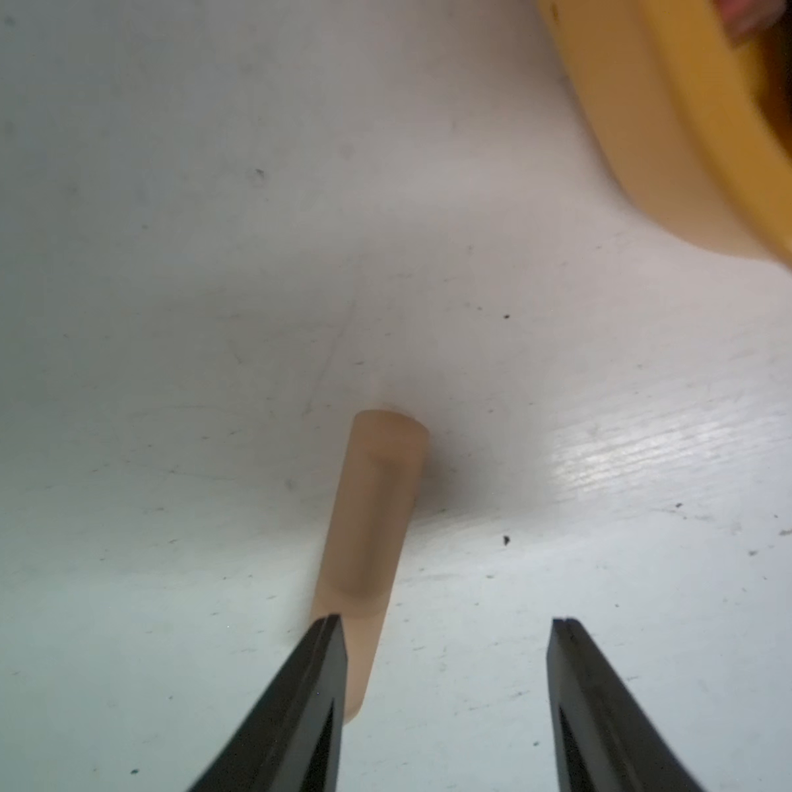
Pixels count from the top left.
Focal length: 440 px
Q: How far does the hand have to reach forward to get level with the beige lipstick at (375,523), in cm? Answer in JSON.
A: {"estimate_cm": 3.2}
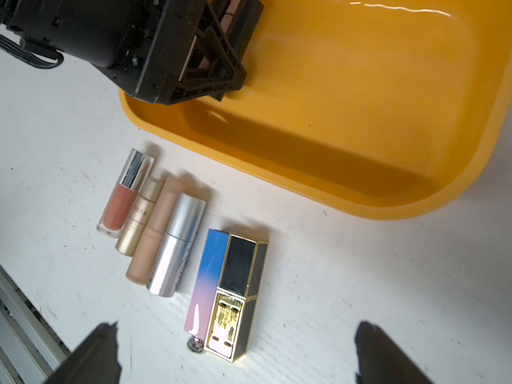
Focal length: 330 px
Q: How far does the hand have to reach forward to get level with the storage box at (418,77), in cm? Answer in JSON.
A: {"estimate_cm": 16.0}
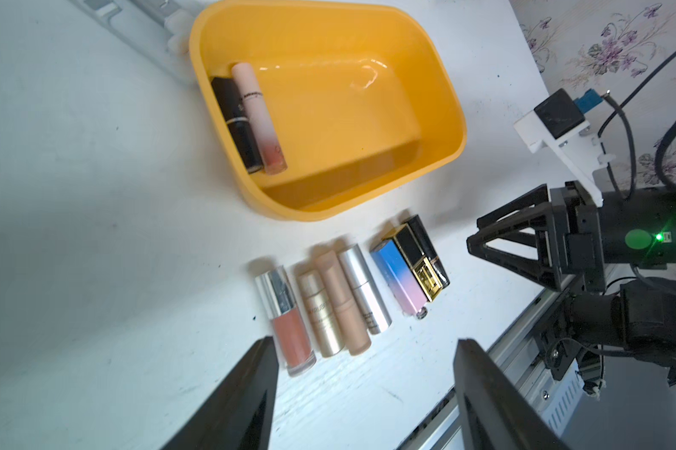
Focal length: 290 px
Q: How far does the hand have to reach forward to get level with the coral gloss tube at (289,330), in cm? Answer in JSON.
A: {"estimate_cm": 8.4}
